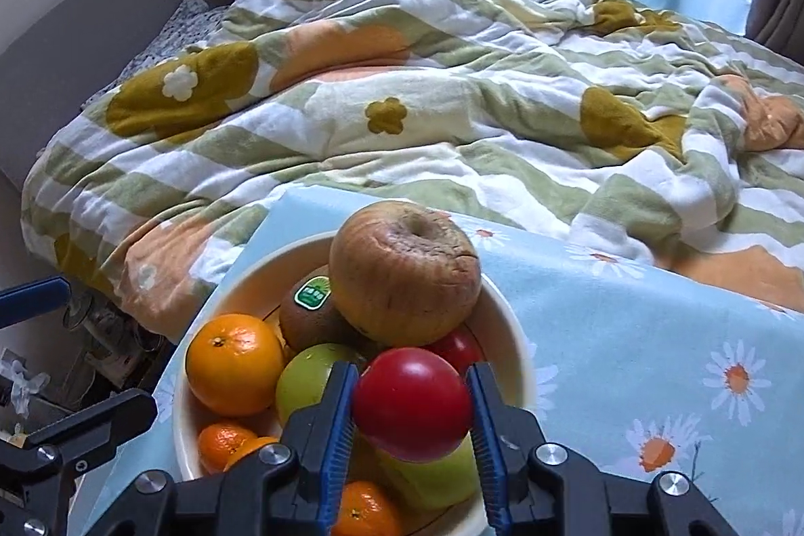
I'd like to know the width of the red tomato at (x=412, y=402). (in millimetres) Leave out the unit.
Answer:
31
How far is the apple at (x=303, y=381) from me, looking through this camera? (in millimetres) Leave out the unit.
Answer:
183
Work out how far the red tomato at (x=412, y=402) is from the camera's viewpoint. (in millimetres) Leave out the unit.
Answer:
99
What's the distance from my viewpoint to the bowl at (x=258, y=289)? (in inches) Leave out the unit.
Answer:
9.9
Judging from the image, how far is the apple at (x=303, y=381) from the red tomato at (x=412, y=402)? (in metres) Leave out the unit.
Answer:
0.098
